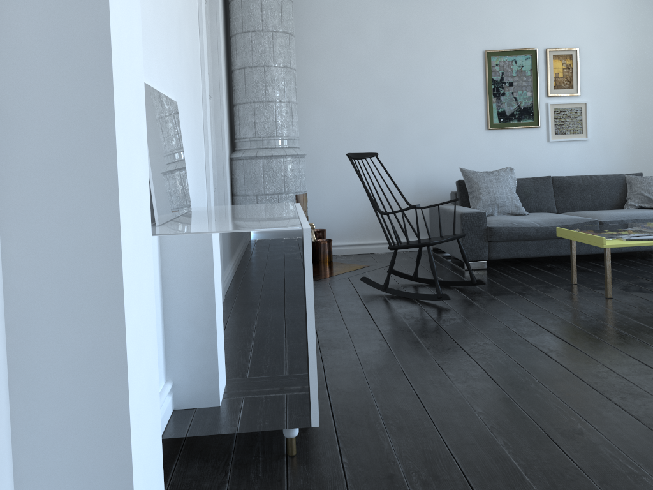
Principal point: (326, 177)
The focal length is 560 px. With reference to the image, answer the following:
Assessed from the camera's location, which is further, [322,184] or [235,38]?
[322,184]

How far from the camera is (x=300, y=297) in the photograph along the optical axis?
1710 mm

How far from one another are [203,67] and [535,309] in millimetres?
2510

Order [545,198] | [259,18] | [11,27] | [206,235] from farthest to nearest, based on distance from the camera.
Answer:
[545,198] > [259,18] > [206,235] > [11,27]

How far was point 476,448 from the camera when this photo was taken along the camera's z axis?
1786 millimetres

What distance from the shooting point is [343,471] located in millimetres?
1726

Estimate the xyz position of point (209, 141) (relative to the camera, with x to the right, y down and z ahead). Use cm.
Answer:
(-74, -23, 354)

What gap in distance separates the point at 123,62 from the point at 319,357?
2.01m

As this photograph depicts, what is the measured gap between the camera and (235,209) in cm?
587

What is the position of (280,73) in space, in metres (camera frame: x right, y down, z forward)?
(-0.41, -0.94, 5.05)

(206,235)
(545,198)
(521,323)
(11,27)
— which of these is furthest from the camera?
(545,198)

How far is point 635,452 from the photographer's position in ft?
5.67

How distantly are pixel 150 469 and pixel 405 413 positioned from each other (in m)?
1.19

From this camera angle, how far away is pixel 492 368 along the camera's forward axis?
8.07 feet

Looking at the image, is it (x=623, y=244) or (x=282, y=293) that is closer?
(x=282, y=293)

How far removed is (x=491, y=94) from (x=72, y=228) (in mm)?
5369

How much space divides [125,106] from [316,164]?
465 cm

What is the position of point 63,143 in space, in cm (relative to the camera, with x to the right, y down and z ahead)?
(-45, -6, 96)

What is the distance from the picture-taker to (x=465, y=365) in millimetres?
2506

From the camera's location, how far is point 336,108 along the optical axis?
569cm

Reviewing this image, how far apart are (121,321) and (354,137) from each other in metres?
4.82

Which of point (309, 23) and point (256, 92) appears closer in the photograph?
point (256, 92)

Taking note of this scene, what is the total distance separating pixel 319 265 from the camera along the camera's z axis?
5140mm
